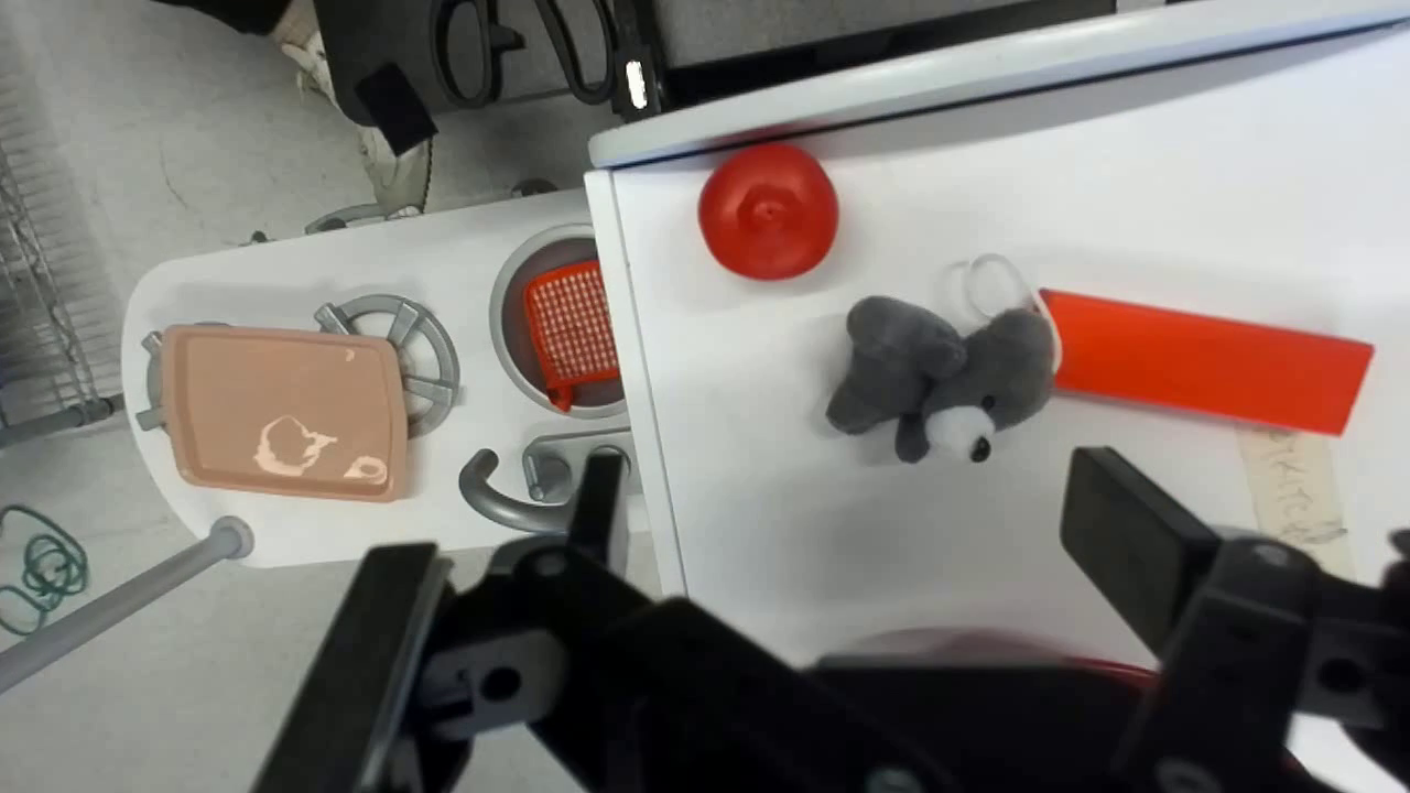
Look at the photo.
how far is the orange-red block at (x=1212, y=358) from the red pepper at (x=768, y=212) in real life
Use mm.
Approx. 141 millimeters

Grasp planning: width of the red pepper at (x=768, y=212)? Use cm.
Approx. 3.9 centimeters

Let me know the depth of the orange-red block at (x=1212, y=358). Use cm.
Approx. 24.0 centimeters

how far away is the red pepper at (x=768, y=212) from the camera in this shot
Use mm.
Approx. 221 millimeters

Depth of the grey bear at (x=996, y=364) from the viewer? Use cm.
Approx. 22.8 centimeters

